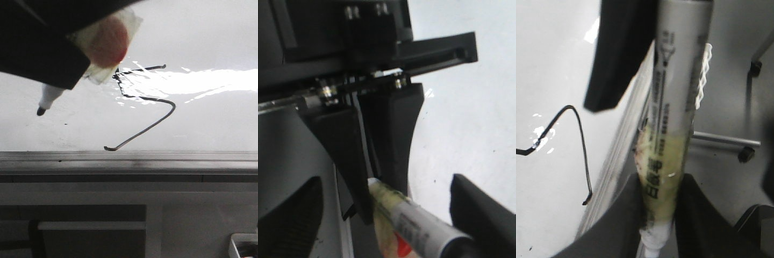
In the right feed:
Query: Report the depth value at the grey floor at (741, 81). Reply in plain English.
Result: From the lens, the grey floor at (741, 81) is about 135.2 cm away.
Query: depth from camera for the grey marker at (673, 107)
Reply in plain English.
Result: From where the picture was taken, the grey marker at (673, 107) is about 7.3 cm away.
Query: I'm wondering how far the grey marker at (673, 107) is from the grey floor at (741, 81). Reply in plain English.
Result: Measured in 3D, the distance from the grey floor at (741, 81) to the grey marker at (673, 107) is 139.3 cm.
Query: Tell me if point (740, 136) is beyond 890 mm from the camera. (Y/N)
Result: Y
